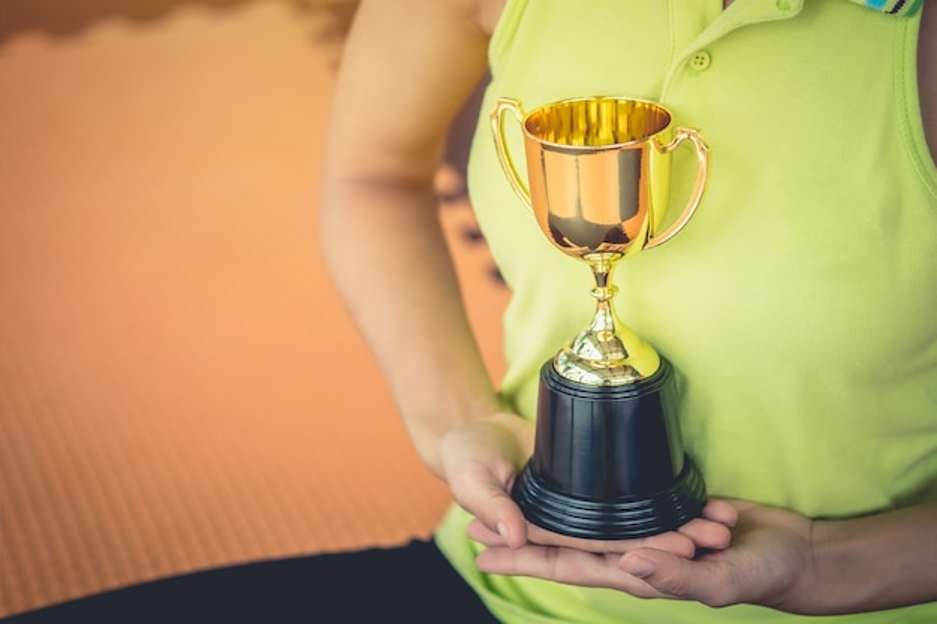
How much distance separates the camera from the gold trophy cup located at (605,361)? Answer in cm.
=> 93.1 cm
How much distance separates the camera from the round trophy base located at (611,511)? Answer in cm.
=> 94.4 cm
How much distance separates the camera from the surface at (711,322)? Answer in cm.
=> 94.2 cm
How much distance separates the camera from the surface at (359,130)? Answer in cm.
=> 112.8 cm
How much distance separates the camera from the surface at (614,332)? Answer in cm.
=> 92.8 cm
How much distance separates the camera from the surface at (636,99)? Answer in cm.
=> 92.9 cm
